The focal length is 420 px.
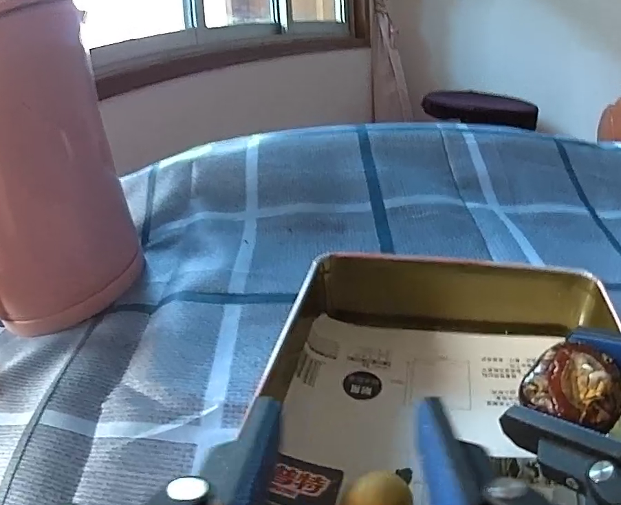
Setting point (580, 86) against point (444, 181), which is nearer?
point (444, 181)

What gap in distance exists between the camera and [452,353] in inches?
8.06

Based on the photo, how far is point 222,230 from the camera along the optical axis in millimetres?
332

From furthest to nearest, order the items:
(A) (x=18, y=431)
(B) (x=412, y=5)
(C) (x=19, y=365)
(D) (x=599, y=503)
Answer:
(B) (x=412, y=5), (C) (x=19, y=365), (A) (x=18, y=431), (D) (x=599, y=503)

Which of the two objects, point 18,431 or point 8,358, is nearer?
point 18,431

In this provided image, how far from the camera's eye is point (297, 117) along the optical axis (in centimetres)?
174.5

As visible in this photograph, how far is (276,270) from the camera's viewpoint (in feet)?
0.939

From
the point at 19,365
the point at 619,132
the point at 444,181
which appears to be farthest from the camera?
the point at 619,132

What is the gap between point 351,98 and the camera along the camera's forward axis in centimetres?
211.5

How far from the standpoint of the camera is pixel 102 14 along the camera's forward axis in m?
0.961

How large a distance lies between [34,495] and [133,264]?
0.192m

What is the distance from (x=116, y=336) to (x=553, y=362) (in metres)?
0.236

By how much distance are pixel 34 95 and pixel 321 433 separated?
258 mm

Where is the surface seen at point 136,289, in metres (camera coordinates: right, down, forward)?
(-0.128, 0.024, 0.290)

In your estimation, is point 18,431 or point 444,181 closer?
point 18,431

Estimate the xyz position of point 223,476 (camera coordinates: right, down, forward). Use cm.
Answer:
(-2.0, 4.8, 8.0)

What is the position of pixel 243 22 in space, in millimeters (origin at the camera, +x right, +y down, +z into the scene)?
(-276, -913, 1472)

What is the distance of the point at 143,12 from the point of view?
3.562 feet

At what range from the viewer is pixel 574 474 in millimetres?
88

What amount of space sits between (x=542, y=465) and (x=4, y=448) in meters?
0.245

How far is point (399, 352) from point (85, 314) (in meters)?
0.210

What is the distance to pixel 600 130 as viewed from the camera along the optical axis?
168.6cm

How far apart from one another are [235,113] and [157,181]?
1.125 m
